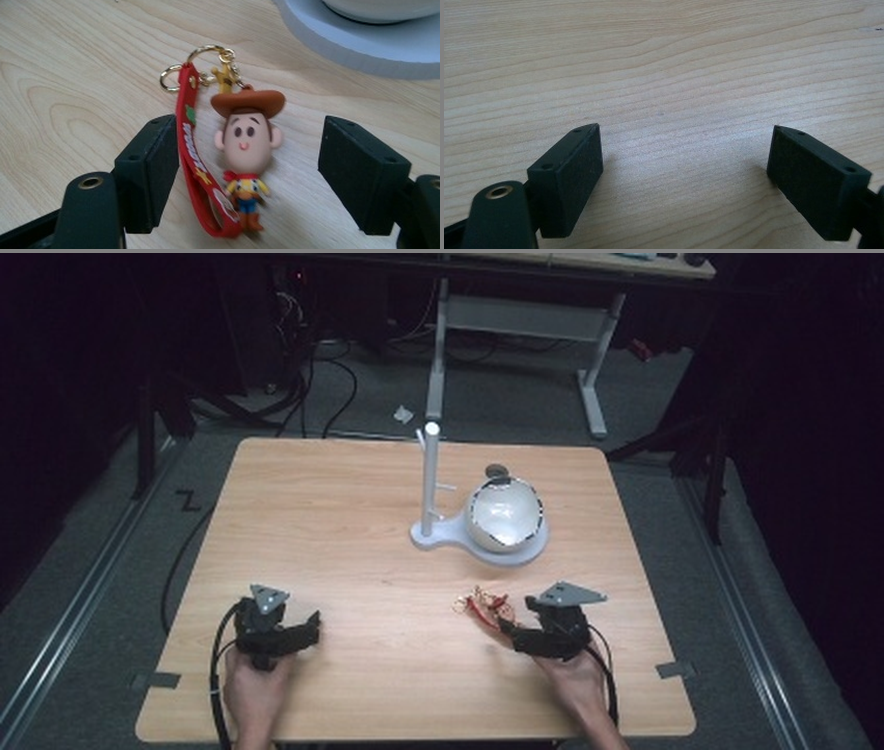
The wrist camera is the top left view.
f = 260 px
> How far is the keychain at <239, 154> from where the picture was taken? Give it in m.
0.124 meters
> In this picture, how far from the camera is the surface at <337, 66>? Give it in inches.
6.9 inches
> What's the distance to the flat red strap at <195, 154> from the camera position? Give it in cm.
13.0 centimeters
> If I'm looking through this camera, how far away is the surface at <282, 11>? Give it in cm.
20.5 centimeters
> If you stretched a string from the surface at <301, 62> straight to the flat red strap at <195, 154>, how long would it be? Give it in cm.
10.5 centimeters
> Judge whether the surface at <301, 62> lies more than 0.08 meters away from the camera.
Yes
